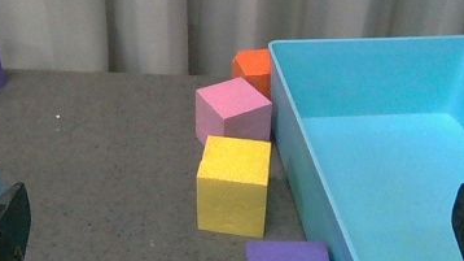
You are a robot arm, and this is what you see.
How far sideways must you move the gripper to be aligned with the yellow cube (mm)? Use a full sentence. The side-to-side move that centers the gripper on the yellow cube is 28 millimetres right.
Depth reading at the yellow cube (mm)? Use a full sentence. The yellow cube appears at a camera distance of 436 millimetres.
